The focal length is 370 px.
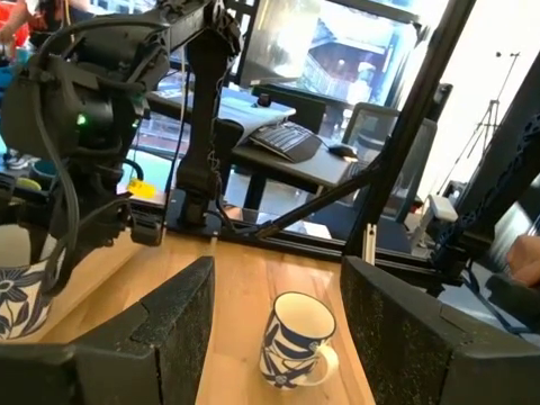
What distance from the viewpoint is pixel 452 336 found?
63 millimetres

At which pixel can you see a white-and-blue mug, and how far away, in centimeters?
(296,339), 44.7 centimeters

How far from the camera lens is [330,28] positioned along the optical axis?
3.50m

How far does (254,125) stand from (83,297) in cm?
92.2

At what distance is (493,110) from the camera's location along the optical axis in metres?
3.40

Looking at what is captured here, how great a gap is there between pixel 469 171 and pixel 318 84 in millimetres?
1660

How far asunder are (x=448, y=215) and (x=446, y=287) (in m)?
0.98

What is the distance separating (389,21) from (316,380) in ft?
12.44

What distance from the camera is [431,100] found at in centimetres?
69.8

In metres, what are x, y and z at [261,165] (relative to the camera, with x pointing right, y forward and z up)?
(-0.031, 1.222, 0.122)

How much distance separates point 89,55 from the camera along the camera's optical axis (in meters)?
0.33

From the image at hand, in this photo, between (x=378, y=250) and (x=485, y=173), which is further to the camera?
(x=485, y=173)

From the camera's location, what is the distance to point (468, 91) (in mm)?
3340

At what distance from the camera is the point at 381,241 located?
1854mm

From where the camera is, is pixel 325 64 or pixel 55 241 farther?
pixel 325 64

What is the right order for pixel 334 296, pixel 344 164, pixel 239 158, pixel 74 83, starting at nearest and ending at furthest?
pixel 74 83
pixel 334 296
pixel 239 158
pixel 344 164

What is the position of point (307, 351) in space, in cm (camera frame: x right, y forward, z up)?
(4.6, 45.1, -18.4)

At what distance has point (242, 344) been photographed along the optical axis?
546mm
